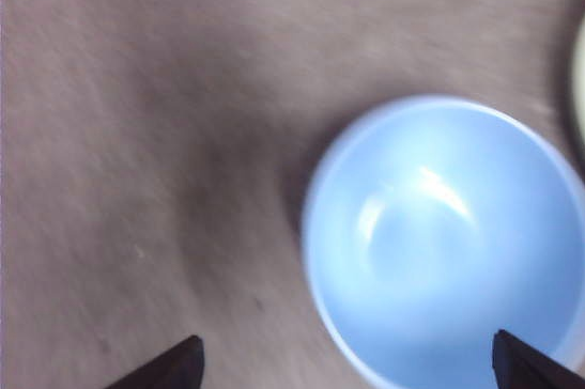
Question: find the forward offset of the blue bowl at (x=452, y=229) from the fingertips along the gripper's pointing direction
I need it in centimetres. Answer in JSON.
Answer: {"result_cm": 14.2}

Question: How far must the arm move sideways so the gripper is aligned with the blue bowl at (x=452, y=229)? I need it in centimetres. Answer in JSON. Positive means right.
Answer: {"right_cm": 5.5}

